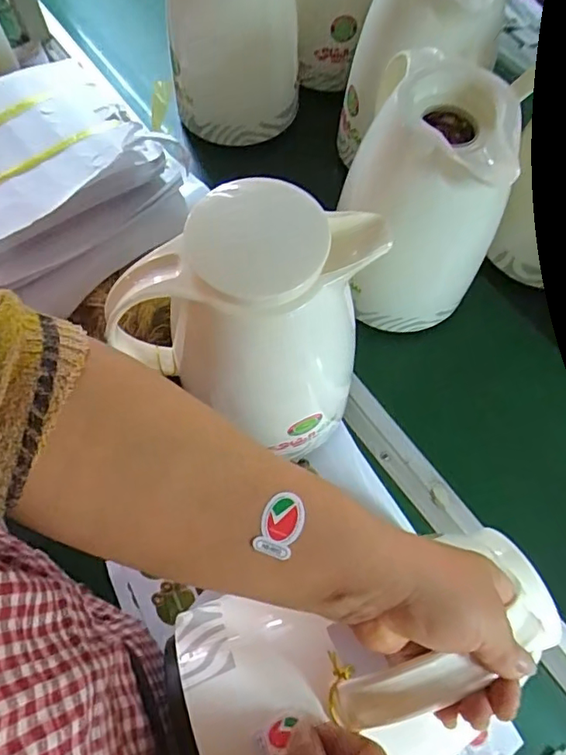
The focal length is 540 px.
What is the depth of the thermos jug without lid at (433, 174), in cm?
50.8
